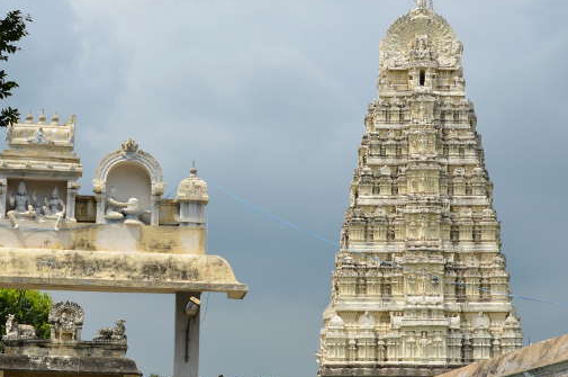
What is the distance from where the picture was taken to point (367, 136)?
7313 centimetres

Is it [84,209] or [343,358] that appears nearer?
[84,209]

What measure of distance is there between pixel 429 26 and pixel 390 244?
1518cm

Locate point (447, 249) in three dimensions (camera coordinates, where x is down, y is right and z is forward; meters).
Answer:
(3.45, 9.25, 69.23)

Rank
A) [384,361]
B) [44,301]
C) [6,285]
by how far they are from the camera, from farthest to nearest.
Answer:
1. [384,361]
2. [44,301]
3. [6,285]

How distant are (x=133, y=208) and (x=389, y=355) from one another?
174 feet

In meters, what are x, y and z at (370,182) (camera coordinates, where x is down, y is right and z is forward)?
(-0.33, 5.04, 71.12)

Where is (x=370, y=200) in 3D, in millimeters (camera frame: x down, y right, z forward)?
(716, 5016, 70811)

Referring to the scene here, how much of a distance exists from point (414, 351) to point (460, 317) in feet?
12.3

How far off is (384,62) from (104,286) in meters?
61.1

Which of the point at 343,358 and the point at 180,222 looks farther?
the point at 343,358

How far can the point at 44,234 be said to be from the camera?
15544mm

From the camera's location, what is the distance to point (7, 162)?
15741 millimetres

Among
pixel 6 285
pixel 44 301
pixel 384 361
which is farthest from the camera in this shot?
pixel 384 361

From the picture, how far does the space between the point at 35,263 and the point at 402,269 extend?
179 ft

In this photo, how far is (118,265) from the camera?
15207mm

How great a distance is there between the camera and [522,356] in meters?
30.6

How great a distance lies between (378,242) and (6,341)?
46080mm

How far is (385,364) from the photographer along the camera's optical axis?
67100mm

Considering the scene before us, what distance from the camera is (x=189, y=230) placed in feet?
52.0

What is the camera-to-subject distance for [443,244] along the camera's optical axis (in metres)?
69.2

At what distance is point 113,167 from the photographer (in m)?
16.1

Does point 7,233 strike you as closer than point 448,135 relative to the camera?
Yes
